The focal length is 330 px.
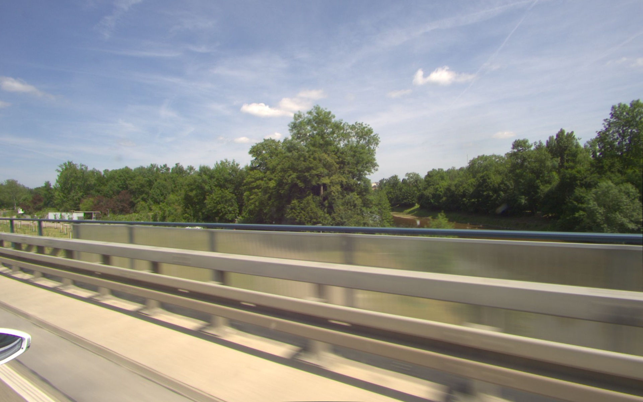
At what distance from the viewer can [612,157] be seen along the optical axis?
2900 inches

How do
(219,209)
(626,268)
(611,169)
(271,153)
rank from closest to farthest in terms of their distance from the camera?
1. (626,268)
2. (271,153)
3. (219,209)
4. (611,169)

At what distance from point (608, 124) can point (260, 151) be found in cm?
7872

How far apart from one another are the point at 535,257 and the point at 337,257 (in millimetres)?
1961

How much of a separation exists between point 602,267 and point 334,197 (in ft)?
141

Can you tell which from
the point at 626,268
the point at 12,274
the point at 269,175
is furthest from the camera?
the point at 269,175

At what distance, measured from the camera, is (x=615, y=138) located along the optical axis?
76531mm

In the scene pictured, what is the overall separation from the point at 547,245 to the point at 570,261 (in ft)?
0.67

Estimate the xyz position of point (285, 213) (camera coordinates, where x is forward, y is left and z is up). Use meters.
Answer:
(46.53, 5.12, -0.92)

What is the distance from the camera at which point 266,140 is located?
57.9m

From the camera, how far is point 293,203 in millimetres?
44042

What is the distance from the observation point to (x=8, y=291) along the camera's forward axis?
5.69 m

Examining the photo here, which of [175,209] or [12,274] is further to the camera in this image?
[175,209]

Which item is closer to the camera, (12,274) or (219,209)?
(12,274)

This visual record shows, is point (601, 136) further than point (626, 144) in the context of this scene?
Yes

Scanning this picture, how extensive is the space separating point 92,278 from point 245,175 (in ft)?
192

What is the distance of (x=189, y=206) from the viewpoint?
78254mm

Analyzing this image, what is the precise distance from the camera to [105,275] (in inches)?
181

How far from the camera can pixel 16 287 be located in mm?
5934

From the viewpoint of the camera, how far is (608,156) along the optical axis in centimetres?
7441

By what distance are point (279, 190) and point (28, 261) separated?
41945 millimetres

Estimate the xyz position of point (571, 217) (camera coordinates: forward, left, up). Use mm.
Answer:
(72543, -55100, -2267)

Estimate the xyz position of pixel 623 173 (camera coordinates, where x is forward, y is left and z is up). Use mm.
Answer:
(71140, -65144, 6985)
